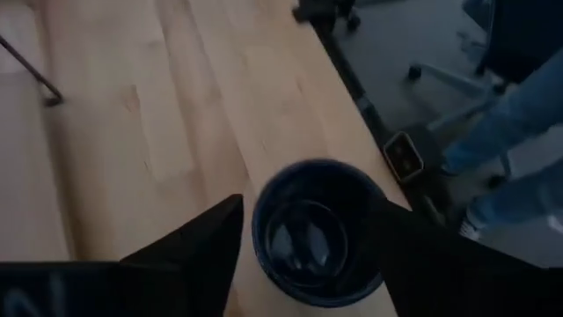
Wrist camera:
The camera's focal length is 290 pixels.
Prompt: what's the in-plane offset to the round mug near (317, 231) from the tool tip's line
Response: right: 2.3 cm, down: 10.7 cm

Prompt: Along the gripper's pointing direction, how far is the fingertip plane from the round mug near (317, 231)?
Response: 14.8 cm

